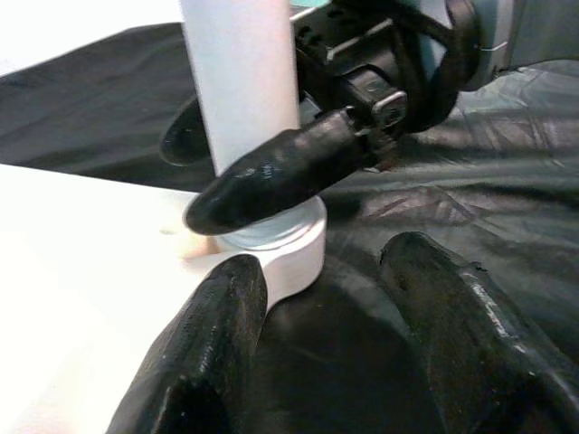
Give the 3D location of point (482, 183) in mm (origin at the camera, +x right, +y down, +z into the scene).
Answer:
(120, -22, 233)

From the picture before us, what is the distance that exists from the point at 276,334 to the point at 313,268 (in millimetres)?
36

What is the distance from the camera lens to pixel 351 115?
5.00 inches

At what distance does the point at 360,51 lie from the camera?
128 mm

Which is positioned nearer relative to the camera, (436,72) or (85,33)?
(436,72)

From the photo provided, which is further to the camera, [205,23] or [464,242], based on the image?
[464,242]

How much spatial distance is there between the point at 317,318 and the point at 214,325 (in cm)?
11.8

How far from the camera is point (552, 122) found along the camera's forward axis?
27.2 cm

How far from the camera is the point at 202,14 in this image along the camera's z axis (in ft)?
0.374

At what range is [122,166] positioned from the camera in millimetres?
273

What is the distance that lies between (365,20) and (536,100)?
0.233 m

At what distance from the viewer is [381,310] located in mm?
176

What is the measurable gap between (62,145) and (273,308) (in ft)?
0.807

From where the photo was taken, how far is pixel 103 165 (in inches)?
10.91

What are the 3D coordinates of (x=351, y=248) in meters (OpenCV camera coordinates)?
(0.032, 0.017, 0.207)

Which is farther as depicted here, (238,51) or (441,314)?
(238,51)

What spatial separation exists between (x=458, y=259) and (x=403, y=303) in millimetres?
22

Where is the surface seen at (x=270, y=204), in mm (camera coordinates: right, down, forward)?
(-8, -4, 129)

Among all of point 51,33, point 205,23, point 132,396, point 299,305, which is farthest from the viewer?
point 51,33

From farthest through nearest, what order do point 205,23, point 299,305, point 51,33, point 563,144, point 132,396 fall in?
point 51,33 → point 563,144 → point 299,305 → point 205,23 → point 132,396

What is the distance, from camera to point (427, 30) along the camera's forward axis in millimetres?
123

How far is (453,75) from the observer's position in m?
0.127

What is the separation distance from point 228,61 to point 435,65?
0.232 ft
